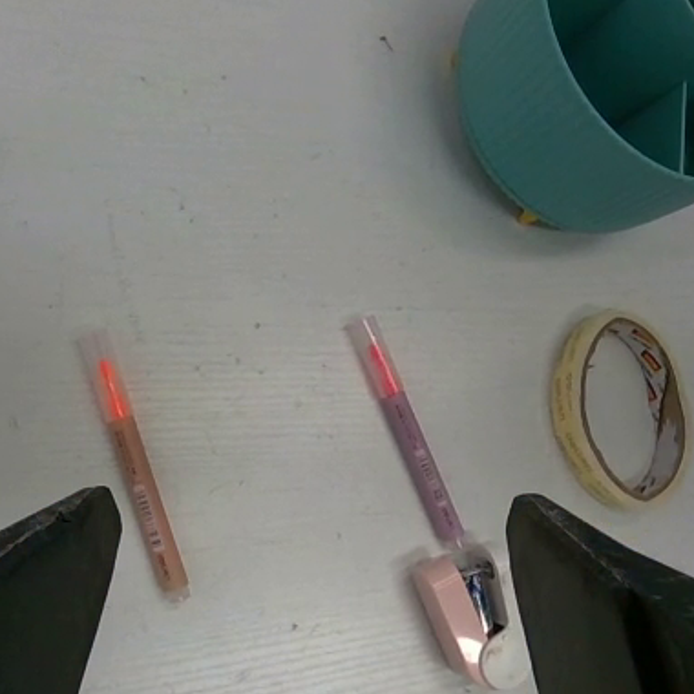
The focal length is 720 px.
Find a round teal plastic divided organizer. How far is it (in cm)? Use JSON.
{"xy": [618, 101], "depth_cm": 32.3}
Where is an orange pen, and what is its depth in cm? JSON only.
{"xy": [99, 355], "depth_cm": 30.6}
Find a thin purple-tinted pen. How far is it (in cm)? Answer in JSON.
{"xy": [362, 329], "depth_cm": 34.1}
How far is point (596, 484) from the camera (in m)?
0.37
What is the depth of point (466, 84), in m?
0.34
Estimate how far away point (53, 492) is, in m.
0.30
